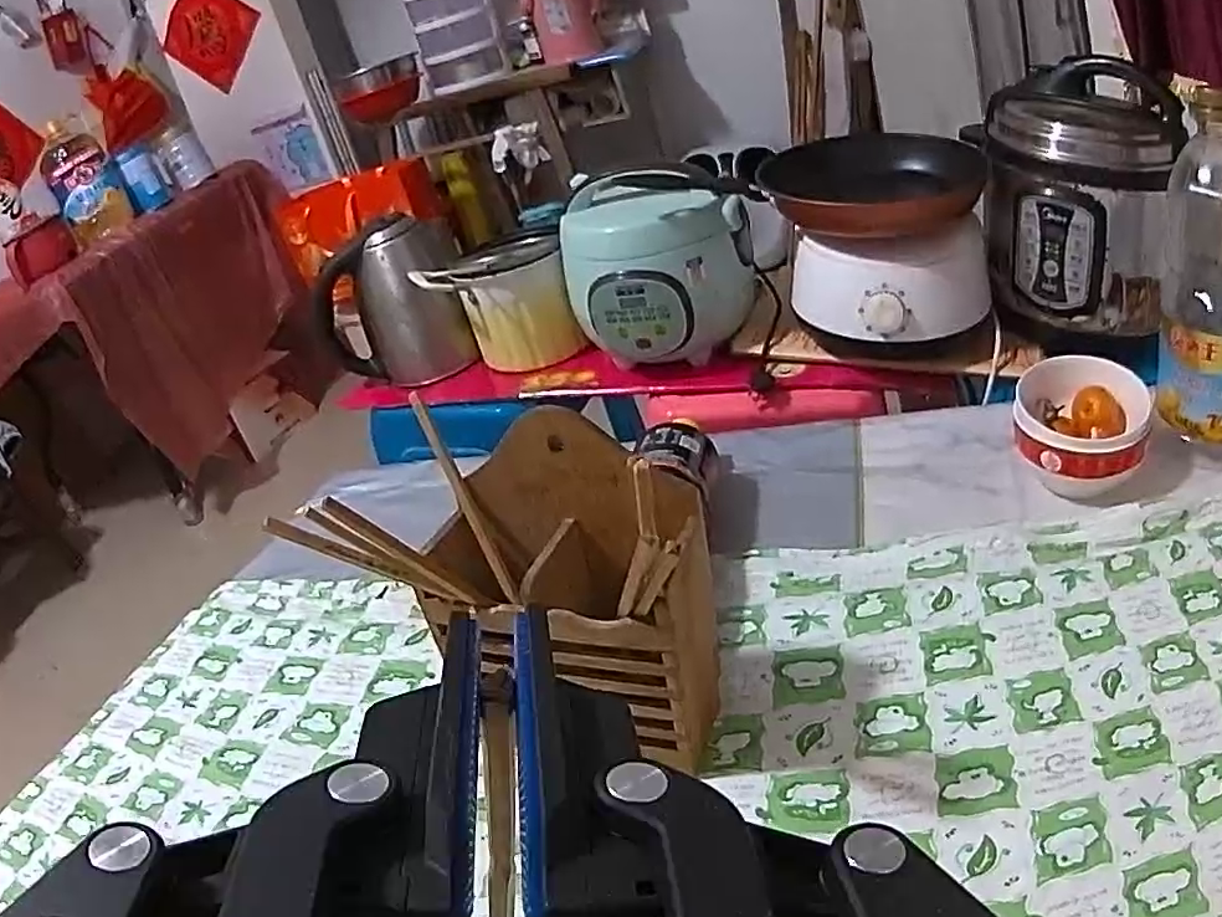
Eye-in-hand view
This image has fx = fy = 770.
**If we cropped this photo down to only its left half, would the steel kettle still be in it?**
yes

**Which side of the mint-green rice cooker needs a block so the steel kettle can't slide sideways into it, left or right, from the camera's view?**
left

